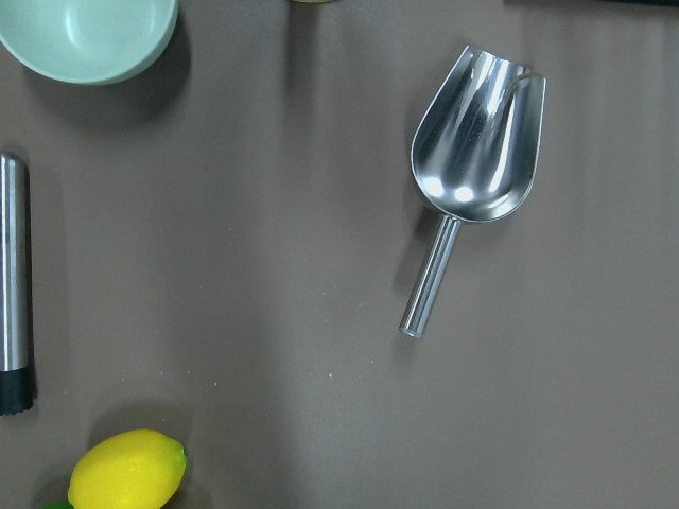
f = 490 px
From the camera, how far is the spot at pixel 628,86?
0.412 metres
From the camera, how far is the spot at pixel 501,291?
0.419 metres
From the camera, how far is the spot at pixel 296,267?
0.412 metres
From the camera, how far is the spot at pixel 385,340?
0.419 metres
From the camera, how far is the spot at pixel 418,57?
0.405 metres
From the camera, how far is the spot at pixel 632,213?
0.418 metres
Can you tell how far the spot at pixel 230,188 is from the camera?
0.407 metres
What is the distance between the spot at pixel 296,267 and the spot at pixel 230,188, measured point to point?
0.086 metres
